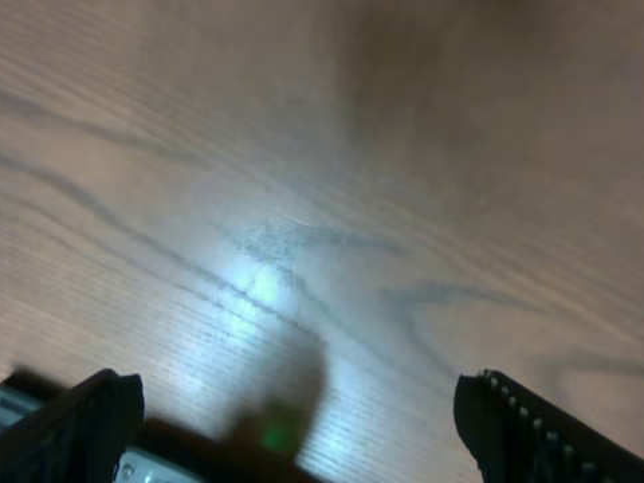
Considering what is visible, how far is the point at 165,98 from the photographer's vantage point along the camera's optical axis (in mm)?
276

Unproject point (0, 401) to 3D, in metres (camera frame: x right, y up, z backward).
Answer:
(-0.243, -0.121, -0.314)

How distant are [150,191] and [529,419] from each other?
0.879 ft

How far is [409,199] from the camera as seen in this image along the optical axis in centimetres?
28.3

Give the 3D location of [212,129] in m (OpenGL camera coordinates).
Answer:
(-0.071, 0.072, -0.279)

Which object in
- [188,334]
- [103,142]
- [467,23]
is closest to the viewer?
[467,23]

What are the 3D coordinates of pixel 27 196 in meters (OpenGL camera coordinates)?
(-0.206, 0.031, -0.293)

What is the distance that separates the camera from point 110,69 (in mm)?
273

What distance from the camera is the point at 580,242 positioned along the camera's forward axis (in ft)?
0.930

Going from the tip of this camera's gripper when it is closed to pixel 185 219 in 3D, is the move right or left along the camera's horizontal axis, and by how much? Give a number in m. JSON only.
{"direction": "left", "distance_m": 0.087}

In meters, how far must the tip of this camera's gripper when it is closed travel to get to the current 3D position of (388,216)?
0.203

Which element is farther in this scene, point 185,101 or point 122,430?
point 185,101

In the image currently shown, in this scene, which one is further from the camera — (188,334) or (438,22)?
(188,334)

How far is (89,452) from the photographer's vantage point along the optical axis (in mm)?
81

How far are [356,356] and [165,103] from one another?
0.212 m

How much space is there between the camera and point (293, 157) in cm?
28.0

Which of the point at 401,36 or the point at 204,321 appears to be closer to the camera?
the point at 401,36

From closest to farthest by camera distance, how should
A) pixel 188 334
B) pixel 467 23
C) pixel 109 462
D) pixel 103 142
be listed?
pixel 109 462 < pixel 467 23 < pixel 103 142 < pixel 188 334

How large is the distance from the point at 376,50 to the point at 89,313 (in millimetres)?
267

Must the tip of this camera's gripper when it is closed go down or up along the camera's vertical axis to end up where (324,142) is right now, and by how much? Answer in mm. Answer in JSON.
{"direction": "up", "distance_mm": 96}

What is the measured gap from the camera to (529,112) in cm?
26.9

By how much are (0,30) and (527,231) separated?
0.364m

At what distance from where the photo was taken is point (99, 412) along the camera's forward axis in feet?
0.276

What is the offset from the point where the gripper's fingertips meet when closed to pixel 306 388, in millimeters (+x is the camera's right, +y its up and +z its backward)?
(-6, -72, -218)

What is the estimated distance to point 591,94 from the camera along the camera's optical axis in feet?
0.873

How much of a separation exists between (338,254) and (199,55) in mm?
155

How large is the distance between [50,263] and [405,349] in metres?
0.259
